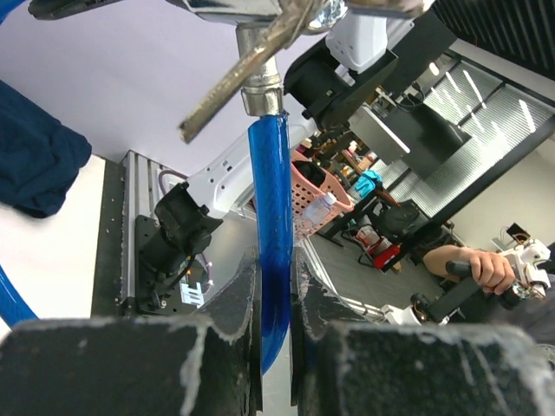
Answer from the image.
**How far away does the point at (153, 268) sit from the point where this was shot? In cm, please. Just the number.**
51.8

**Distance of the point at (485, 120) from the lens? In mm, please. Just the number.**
4130

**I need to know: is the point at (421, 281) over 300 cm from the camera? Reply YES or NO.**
YES

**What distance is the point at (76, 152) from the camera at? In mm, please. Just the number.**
555

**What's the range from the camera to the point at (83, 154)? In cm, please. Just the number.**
57.6

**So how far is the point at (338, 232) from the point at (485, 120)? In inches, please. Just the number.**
89.6

